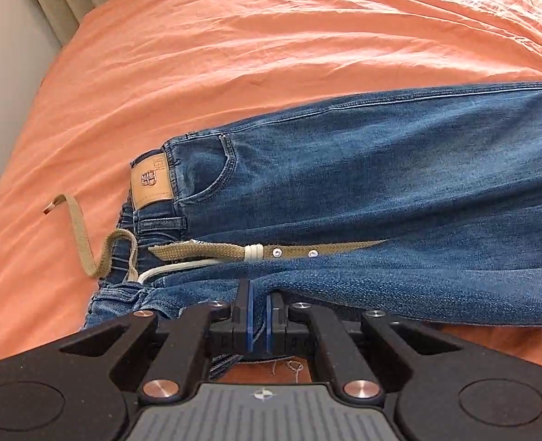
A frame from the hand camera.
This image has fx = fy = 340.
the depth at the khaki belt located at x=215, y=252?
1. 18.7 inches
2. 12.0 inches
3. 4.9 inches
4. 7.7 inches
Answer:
2
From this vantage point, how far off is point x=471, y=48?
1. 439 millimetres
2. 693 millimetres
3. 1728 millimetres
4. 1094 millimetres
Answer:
1
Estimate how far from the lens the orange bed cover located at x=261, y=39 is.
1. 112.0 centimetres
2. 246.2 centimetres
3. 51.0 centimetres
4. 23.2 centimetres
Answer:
3
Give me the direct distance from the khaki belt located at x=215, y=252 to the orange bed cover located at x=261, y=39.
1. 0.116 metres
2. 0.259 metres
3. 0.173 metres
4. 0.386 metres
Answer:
4
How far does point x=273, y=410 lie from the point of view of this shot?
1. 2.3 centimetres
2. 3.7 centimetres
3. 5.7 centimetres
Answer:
3
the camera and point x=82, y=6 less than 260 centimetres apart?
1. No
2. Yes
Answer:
2
